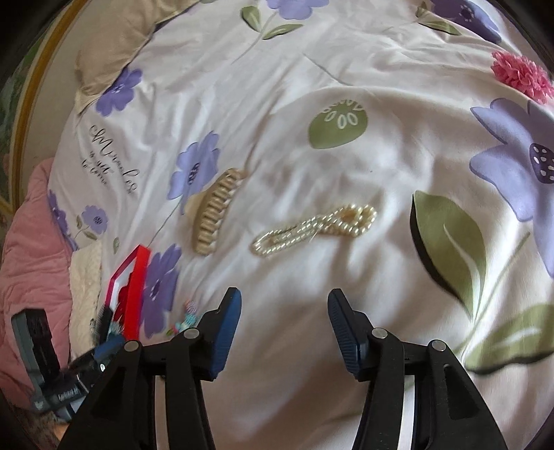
box position in the image - (131, 287)
shallower of pixel (285, 318) and the white floral bedsheet at (311, 69) - Pixel (285, 318)
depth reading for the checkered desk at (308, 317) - Not in view
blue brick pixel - Can't see any blue brick
